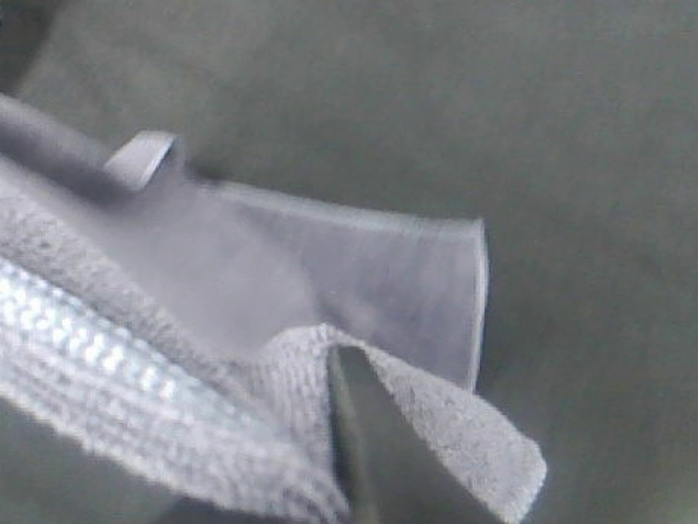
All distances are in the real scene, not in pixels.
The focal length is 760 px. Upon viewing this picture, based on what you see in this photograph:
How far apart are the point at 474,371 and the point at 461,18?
0.861 feet

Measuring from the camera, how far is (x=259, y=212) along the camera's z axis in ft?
1.710

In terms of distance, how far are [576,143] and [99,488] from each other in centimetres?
38.6

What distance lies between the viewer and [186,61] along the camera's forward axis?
56.7 centimetres

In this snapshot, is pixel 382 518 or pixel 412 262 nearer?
pixel 382 518

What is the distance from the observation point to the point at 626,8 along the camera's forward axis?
55.2 centimetres

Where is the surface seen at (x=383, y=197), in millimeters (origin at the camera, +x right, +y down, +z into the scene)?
(24, -45, 524)

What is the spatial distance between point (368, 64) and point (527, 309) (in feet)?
0.694

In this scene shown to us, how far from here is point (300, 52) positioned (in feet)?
1.844

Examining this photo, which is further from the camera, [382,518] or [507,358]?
[507,358]

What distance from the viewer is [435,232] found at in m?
0.507

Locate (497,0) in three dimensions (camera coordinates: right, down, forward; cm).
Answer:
(11.1, -19.6, 56.2)

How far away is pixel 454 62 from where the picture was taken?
550mm

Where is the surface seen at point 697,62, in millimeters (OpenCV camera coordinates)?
(243, -140, 536)

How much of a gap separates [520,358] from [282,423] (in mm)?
412

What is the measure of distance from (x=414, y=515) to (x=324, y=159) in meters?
0.471

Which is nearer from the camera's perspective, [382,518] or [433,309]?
[382,518]

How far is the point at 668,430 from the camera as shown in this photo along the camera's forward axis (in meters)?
0.468

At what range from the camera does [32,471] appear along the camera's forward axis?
1.599ft

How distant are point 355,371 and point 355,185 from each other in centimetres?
42.6

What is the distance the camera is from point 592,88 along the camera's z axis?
53.6 centimetres
